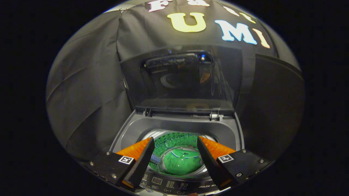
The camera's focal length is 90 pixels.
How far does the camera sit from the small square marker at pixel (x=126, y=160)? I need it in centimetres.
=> roughly 6.0 centimetres
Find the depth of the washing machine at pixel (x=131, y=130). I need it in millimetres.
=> roughly 274 millimetres
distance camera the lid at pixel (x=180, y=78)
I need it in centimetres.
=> roughly 22.8 centimetres
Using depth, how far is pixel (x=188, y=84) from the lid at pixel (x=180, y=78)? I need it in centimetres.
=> roughly 2.8 centimetres
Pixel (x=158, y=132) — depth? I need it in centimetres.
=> roughly 32.4 centimetres
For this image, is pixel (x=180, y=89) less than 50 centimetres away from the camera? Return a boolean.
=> true
